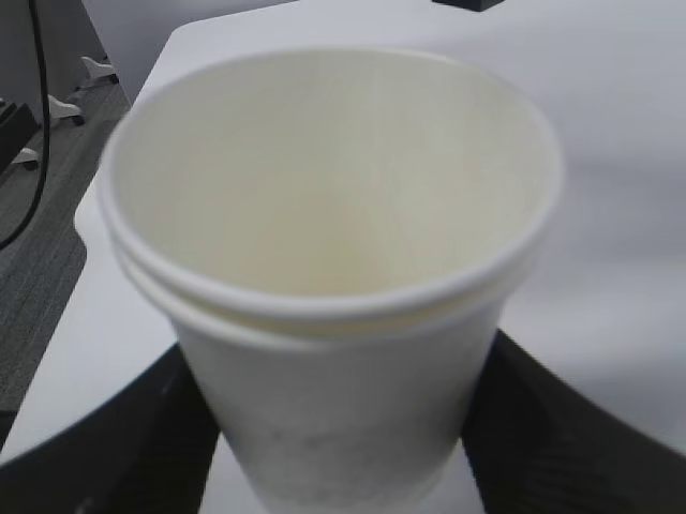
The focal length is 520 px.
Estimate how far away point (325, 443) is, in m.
0.085
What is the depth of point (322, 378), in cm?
7.0
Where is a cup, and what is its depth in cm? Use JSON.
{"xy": [332, 321], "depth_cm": 6.2}
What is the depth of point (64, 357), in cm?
24.9
